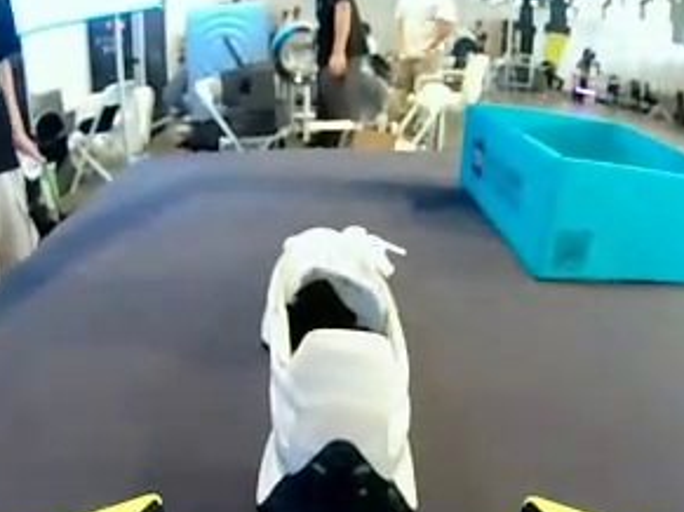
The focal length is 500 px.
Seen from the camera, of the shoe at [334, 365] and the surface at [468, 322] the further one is the surface at [468, 322].
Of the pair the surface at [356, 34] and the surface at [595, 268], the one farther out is the surface at [356, 34].
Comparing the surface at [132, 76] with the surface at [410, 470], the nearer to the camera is the surface at [410, 470].
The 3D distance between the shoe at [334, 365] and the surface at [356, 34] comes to 289.7 cm.
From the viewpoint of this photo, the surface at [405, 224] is 65.7 cm away.
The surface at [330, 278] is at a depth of 29.0 cm.
